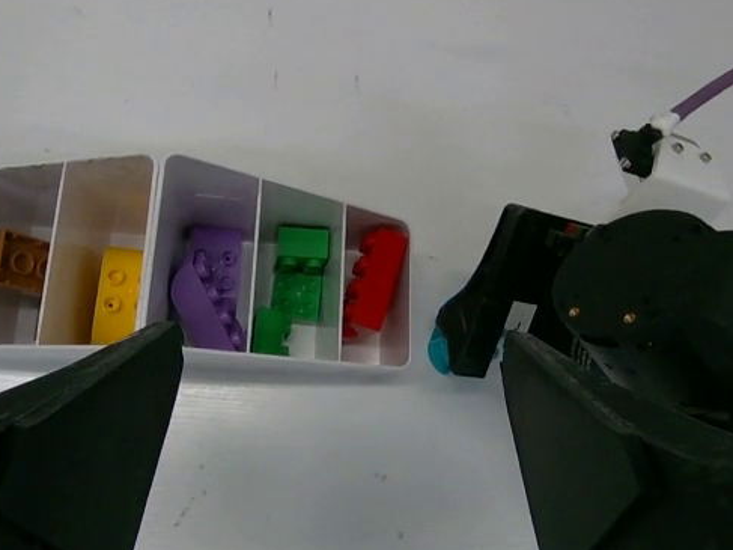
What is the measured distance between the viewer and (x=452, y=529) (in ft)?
1.322

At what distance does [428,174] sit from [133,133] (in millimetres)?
221

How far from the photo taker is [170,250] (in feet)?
1.016

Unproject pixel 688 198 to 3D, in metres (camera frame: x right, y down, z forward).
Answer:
(0.163, -0.039, 0.297)

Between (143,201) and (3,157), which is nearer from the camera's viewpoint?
(143,201)

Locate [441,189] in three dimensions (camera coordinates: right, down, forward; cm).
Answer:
(5.9, -6.7, 46.2)

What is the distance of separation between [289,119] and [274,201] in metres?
0.134

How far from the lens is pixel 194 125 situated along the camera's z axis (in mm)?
432

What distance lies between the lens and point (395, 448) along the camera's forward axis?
0.407m

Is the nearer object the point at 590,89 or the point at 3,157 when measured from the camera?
the point at 3,157

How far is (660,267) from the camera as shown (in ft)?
0.648

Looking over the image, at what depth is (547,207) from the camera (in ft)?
1.573

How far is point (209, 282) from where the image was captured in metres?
0.337

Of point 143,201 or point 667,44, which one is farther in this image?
point 667,44

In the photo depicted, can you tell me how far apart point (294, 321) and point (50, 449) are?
30.8 centimetres

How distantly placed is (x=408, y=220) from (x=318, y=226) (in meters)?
0.095

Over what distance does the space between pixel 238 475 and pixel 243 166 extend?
0.706 feet

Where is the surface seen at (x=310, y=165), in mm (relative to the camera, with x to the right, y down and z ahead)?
(-42, -82, 444)

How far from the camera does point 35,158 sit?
15.77 inches

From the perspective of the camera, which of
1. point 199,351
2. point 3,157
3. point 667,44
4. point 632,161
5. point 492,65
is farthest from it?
point 667,44

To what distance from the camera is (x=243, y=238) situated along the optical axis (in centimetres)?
34.2

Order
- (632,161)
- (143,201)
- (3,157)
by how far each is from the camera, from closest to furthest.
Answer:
(632,161), (143,201), (3,157)

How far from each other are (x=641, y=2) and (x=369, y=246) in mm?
400
